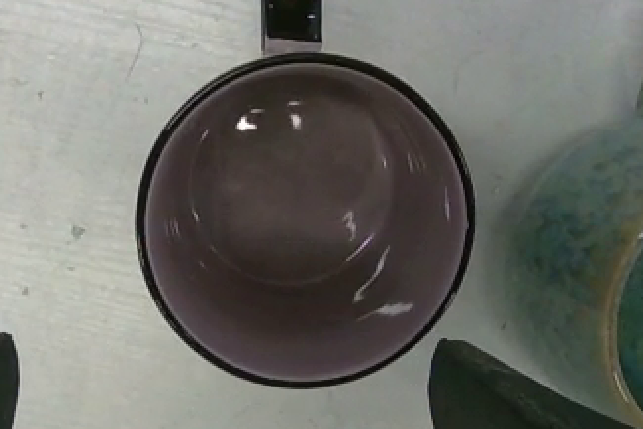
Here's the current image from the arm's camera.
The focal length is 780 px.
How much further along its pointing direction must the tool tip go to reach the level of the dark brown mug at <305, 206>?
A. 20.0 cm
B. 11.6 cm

B

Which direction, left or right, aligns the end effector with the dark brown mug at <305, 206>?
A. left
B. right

B

